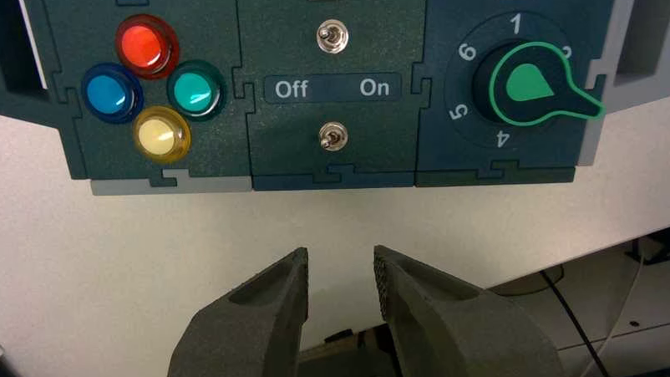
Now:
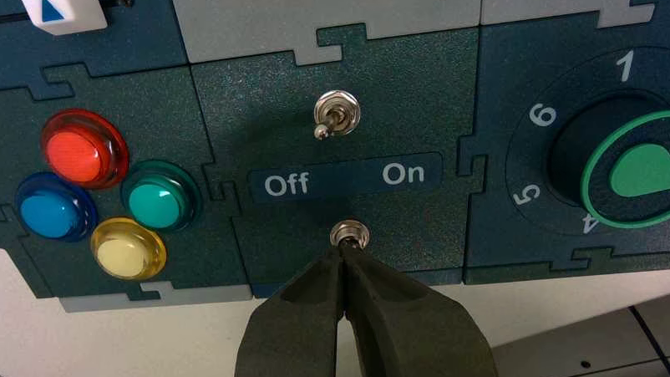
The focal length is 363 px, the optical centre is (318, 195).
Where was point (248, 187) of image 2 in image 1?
[263, 89]
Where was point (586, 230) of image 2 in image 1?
[499, 144]
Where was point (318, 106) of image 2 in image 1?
[319, 30]
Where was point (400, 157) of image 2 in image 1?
[373, 74]
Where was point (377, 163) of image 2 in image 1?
[356, 77]
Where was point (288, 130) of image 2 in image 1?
[297, 46]
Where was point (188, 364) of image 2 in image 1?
[167, 309]
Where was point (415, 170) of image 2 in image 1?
[383, 86]
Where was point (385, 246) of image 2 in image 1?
[359, 147]
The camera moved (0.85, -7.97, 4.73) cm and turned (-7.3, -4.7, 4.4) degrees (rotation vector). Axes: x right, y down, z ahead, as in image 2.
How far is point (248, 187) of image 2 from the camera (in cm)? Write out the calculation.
In image 1: (263, 89)
Lens distortion: small
Corrected for the turn = (263, 89) rotated by (7.3, 4.7, -4.4) degrees = (281, 42)
Disparity in y = 42 - 187 = -145 px
Pixels from centre = 42 - 195 = -153 px
Depth = (focal length * move down - pixels from centre * move ahead) / disparity = (363 * (-7.97) - (-153) * 4.73) / (-145) = (-2893.11 - (-723.69)) / (-145) = -2169.42 / (-145) = 15.0 cm
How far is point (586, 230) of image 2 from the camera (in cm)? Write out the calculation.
In image 1: (499, 144)
Lens distortion: small
Corrected for the turn = (499, 144) rotated by (7.3, 4.7, -4.4) degrees = (537, 76)
Disparity in y = 76 - 230 = -154 px
Pixels from centre = 76 - 195 = -119 px
Depth = (focal length * move down - pixels from centre * move ahead) / disparity = (363 * (-7.97) - (-119) * 4.73) / (-154) = (-2893.11 - (-562.87)) / (-154) = -2330.24 / (-154) = 15.1 cm
